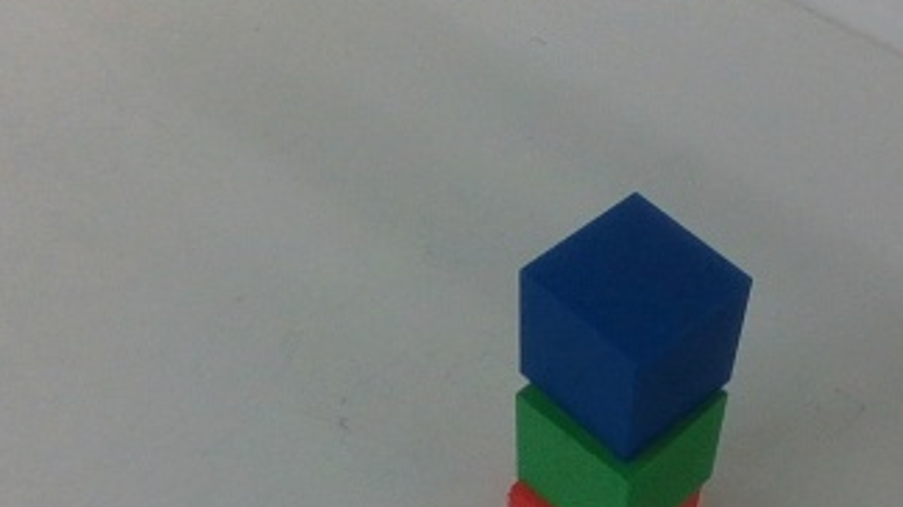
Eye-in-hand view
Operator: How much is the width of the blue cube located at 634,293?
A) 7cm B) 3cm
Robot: A
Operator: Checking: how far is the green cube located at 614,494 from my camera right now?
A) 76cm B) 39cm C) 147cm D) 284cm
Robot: B
